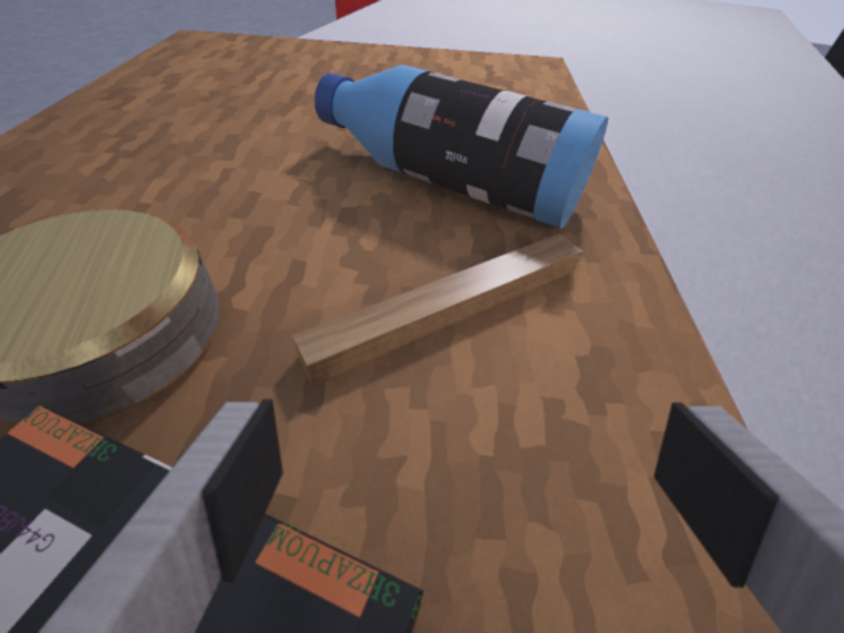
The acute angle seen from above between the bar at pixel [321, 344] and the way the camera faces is 56°.
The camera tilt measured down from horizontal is 47°.
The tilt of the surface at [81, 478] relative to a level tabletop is 0°.
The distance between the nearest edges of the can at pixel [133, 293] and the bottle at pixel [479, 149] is 11.8 cm.
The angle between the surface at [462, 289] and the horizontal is 0°.
